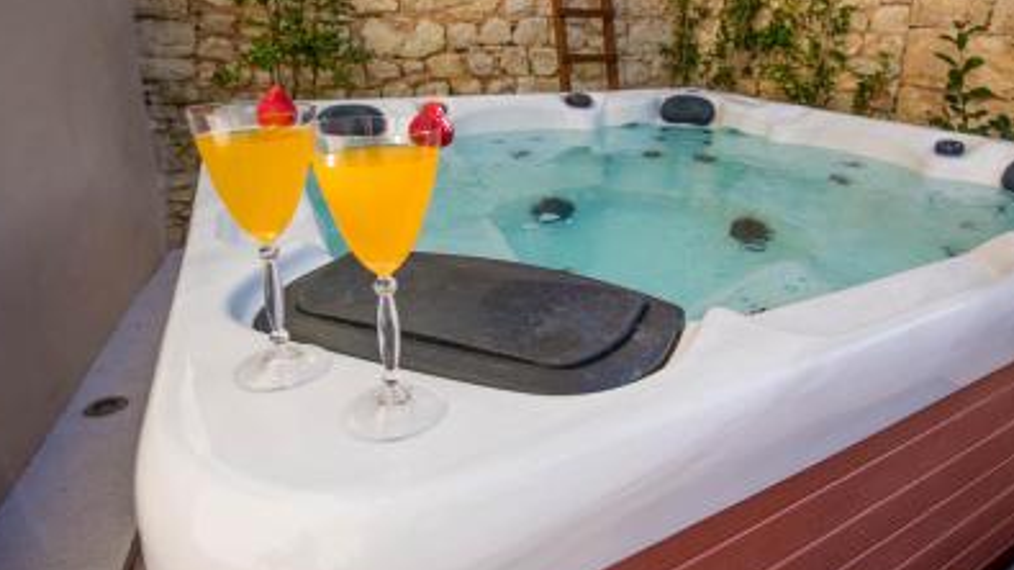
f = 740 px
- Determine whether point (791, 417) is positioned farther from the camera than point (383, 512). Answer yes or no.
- Yes.
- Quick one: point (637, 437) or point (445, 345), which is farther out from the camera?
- point (445, 345)
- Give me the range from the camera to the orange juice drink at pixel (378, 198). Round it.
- Somewhere near 50 cm.
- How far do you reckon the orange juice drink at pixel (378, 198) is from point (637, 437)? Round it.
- Best guess: 24 cm.
